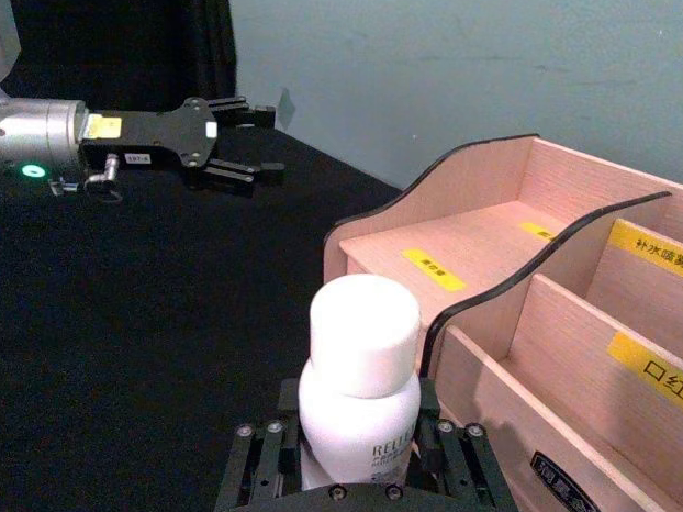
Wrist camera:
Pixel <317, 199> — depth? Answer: About 569 mm
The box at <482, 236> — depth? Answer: About 312 mm
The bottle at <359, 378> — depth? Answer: About 123 mm
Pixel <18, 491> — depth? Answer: About 228 mm
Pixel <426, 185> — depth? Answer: About 314 mm
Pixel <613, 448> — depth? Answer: About 208 mm
